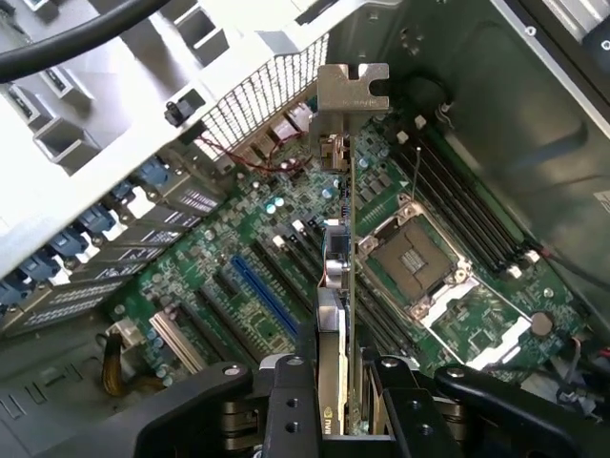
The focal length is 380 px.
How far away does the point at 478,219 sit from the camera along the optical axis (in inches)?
12.68

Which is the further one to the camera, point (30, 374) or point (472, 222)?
point (472, 222)

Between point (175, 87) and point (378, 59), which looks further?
point (175, 87)

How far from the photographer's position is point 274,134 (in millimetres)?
304

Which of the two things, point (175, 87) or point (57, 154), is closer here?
point (57, 154)

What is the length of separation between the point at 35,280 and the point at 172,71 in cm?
22.4

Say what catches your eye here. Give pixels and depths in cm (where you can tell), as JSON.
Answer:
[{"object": "gpu", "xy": [352, 219]}, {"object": "motherboard", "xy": [190, 276], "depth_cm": 32.4}, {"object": "silver bracket", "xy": [354, 95]}]

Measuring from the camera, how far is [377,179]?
32.3 cm

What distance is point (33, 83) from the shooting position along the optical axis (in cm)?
34.0

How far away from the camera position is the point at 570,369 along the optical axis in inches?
11.71

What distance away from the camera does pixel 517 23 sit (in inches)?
7.12

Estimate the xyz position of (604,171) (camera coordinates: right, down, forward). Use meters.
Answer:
(0.170, -0.035, 0.209)

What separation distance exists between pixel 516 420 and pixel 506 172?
0.820ft

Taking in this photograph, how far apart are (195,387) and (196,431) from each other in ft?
0.03

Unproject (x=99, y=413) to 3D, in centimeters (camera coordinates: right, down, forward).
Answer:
(-13.7, 12.1, 24.8)

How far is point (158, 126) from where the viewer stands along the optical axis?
0.17 m

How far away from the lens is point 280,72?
0.23 metres

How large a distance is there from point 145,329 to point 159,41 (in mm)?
262
